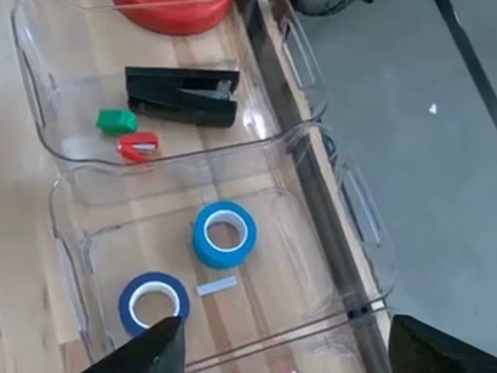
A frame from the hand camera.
### Which border of the image, right or left, is nearer to the green staple remover at (x=116, y=120)?
left

### Suppose a robot must pull the green staple remover at (x=116, y=120), not push it, so it lines up with the image centre. Which side of the green staple remover at (x=116, y=120) should the gripper hold, right or left?
right

### A hand reaching in from which edge of the photo is more likely to knock the red staple remover at (x=137, y=145), right or left?
left

